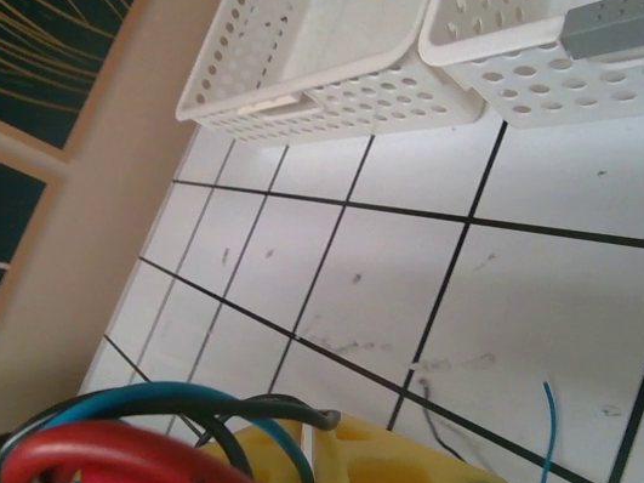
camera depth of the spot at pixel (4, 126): 52.0 cm.
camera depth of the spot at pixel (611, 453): 18.4 cm.
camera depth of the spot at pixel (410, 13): 36.9 cm.
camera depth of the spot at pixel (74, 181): 57.1 cm.
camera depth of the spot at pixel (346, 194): 34.6 cm.
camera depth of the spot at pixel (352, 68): 25.5 cm.
